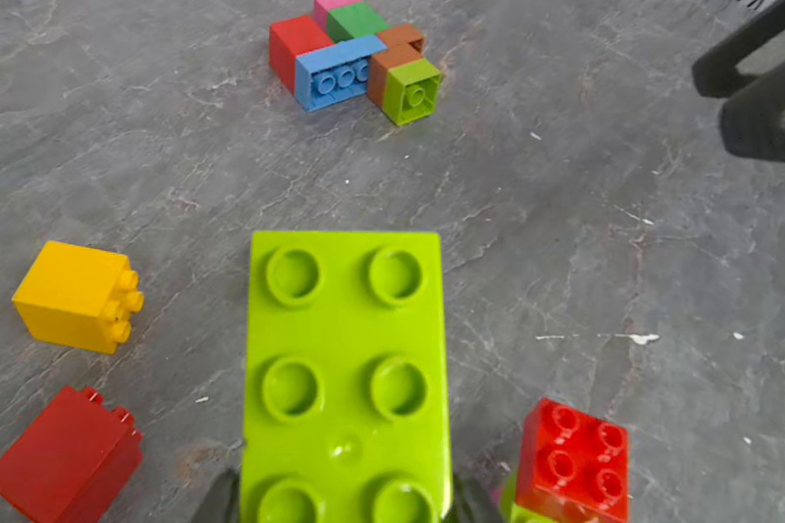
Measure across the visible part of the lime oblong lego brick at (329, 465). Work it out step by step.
Physical span ≈ 3.0 cm
Opposite edges: (242, 465), (449, 465)
Span in pixels = 449 - 242 = 207 px
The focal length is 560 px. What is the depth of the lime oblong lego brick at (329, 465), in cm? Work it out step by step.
Distance from the camera = focal length * physical span / span in pixels = 560 * 3.0 / 207 = 8.1 cm
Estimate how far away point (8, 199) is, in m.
0.314
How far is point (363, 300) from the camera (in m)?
0.089
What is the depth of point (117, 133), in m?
0.355
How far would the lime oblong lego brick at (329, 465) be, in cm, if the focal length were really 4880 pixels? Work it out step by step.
Distance from the camera = focal length * physical span / span in pixels = 4880 * 3.0 / 207 = 70.7 cm
